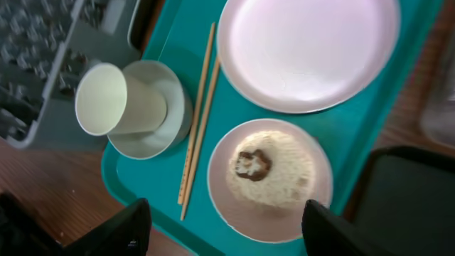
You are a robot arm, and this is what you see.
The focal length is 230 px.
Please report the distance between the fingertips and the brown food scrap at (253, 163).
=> 0.151 meters
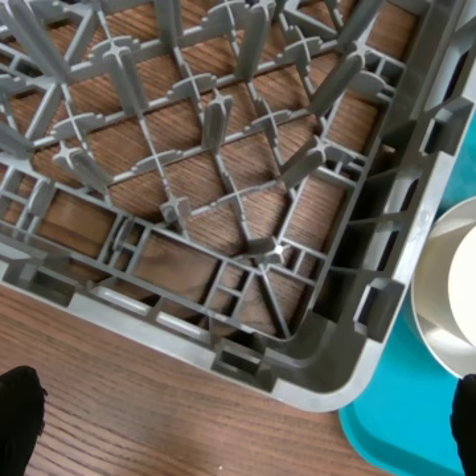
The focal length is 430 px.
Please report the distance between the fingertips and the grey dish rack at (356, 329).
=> 0.128 meters
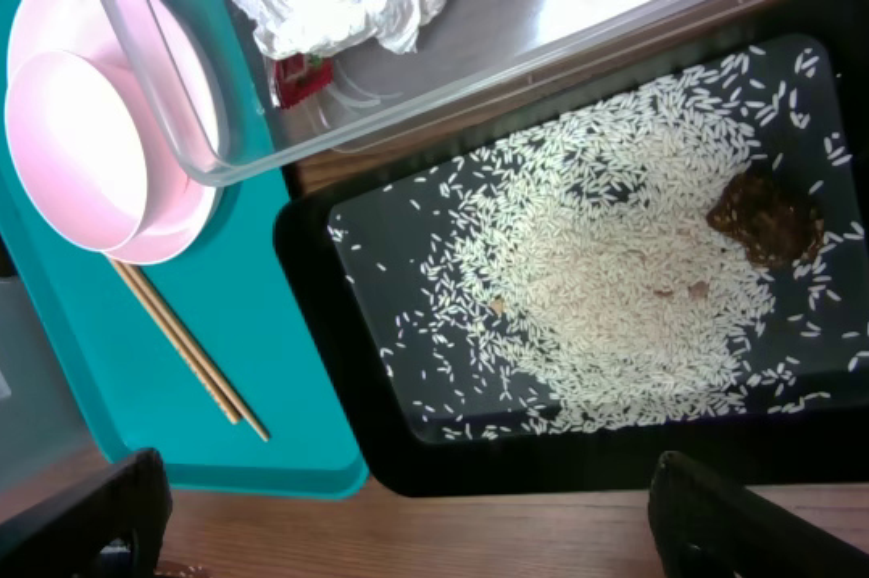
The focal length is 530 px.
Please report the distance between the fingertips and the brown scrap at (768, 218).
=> 0.192 meters
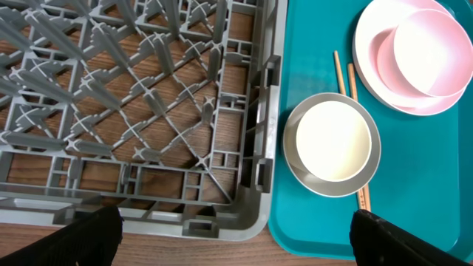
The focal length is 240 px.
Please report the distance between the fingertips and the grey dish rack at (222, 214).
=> 0.152 meters
